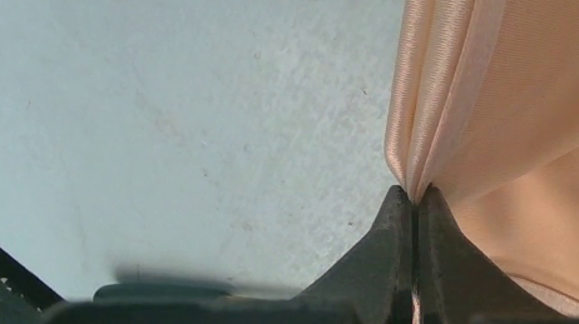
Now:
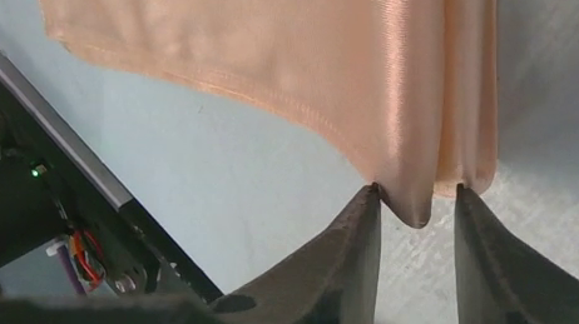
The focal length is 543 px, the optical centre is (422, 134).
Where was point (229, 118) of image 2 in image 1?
[56, 108]
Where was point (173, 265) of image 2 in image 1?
[4, 280]
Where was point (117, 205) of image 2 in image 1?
out of view
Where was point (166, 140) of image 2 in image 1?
out of view
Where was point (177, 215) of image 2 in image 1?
[8, 223]
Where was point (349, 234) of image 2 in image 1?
on the gripper
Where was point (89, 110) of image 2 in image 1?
out of view
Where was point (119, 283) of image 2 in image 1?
out of view
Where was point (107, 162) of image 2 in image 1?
out of view
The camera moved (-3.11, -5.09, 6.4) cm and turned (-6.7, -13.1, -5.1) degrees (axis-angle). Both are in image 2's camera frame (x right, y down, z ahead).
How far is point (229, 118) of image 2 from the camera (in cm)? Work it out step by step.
Same point in image 1: (56, 108)
Lens distortion: small
Corrected for the turn = (56, 108) rotated by (6.7, 13.1, 5.1) degrees = (217, 26)
Shift in y = 26 - 118 = -92 px
Pixels from centre = 26 - 134 = -108 px
Depth = (focal length * move down - pixels from centre * move ahead) / shift = (543 * (-5.09) - (-108) * 6.4) / (-92) = (-2763.87 - (-691.2)) / (-92) = -2072.67 / (-92) = 22.5 cm
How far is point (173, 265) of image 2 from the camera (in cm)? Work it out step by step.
Same point in image 1: (4, 280)
Lens distortion: too large to triangulate
Estimated depth: about 33.0 cm
